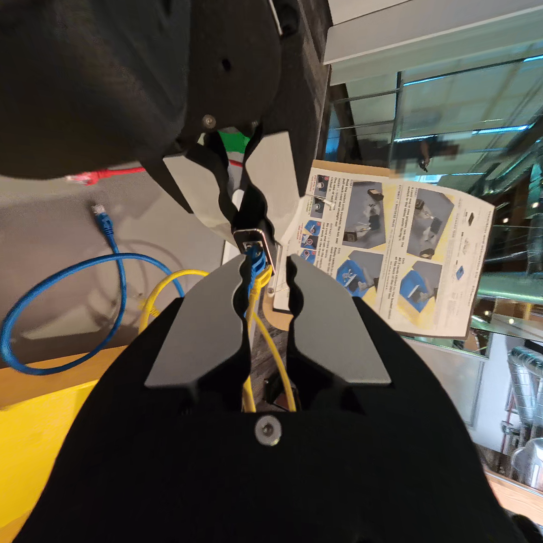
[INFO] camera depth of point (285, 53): 8.9 cm
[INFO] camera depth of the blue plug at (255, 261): 14.8 cm
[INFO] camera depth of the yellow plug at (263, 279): 16.0 cm
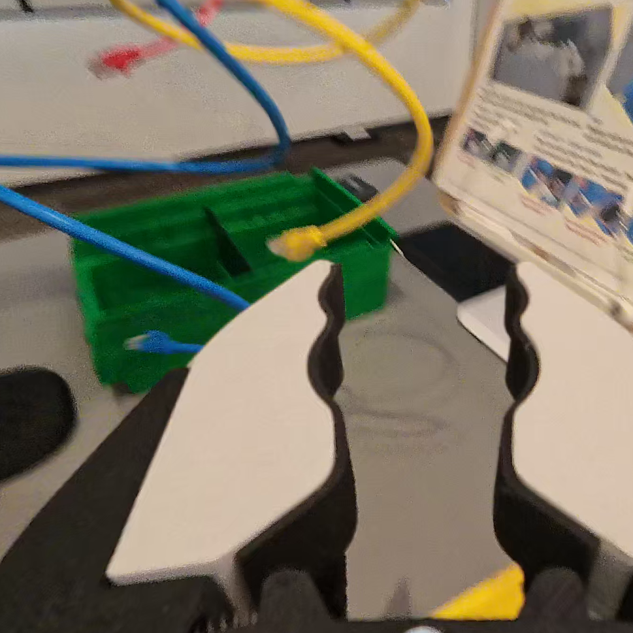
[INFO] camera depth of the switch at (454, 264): 66.6 cm
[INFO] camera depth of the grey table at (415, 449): 44.3 cm
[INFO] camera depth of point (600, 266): 36.1 cm
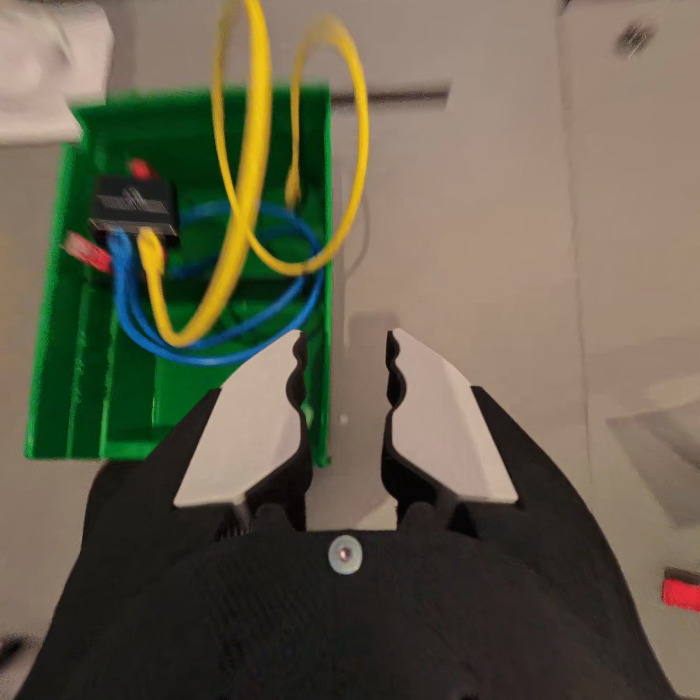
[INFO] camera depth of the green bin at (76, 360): 23.4 cm
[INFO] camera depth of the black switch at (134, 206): 21.2 cm
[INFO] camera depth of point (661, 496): 28.7 cm
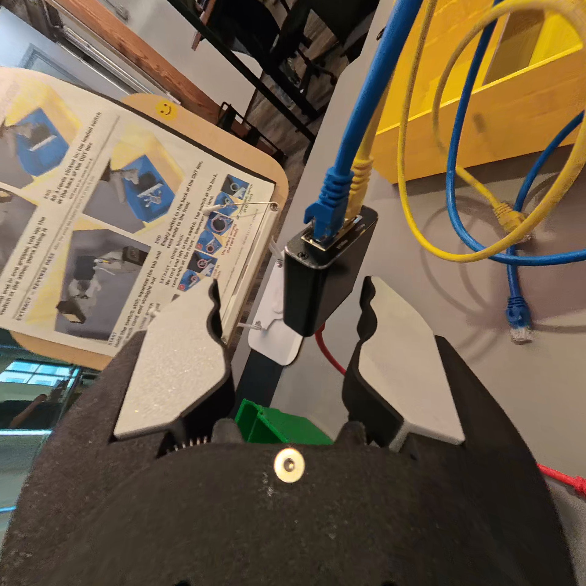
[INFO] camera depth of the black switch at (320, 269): 9.7 cm
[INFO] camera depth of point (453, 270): 26.9 cm
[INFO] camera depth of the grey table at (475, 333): 23.4 cm
